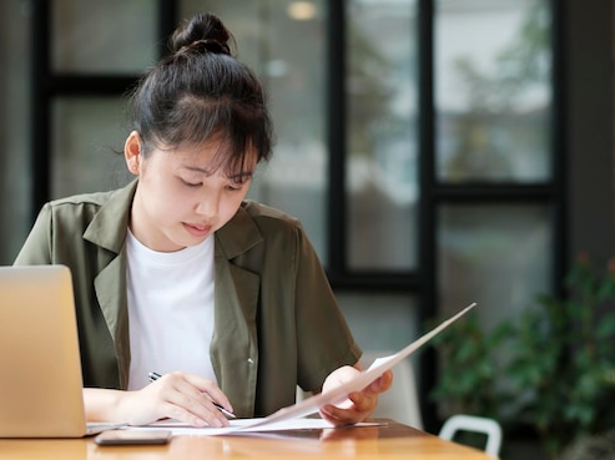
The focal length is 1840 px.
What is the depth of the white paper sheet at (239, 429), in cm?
241.4
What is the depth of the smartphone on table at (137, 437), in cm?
224.0
